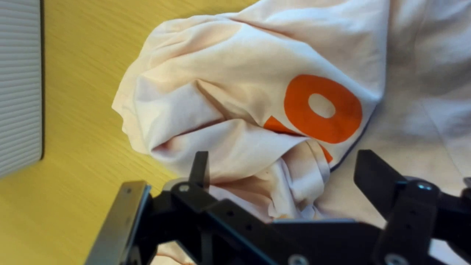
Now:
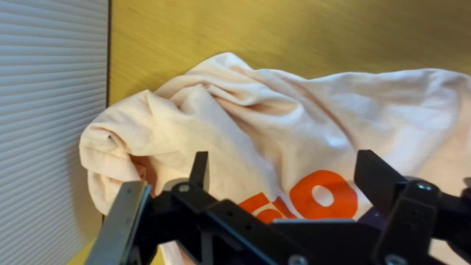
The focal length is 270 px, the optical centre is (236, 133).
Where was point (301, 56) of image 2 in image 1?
out of view
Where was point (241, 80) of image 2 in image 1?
out of view
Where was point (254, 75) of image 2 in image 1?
out of view
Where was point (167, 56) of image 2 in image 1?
out of view
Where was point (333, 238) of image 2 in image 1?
on the gripper
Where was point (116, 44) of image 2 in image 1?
out of view
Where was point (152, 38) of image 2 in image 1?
out of view
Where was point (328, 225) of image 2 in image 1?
on the gripper
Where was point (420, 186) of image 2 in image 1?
on the gripper
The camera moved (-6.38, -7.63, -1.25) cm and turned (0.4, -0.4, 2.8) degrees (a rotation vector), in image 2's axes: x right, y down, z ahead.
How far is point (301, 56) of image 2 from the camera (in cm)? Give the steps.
Same point in image 1: out of view, so can't triangulate
Depth ≈ 21.6 cm
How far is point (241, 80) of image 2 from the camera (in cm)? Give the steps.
Same point in image 1: out of view, so can't triangulate
Depth ≈ 22.1 cm
